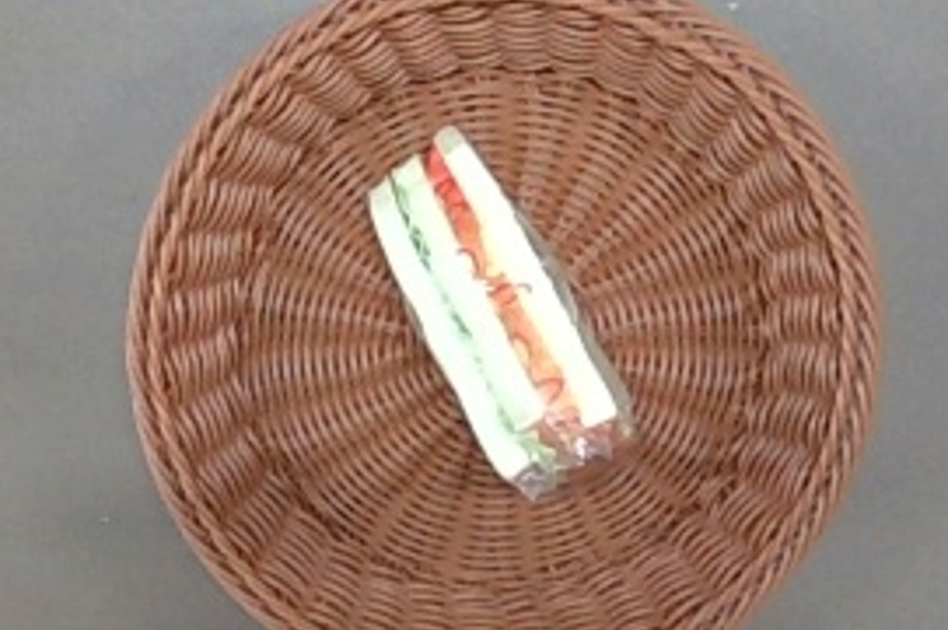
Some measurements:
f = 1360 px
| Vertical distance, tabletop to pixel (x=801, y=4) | 0.00 metres |
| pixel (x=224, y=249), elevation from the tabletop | 0.03 metres |
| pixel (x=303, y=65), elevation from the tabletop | 0.05 metres |
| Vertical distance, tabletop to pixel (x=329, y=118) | 0.02 metres |
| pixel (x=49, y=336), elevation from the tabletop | 0.00 metres |
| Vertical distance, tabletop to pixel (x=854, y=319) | 0.06 metres |
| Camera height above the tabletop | 0.59 metres |
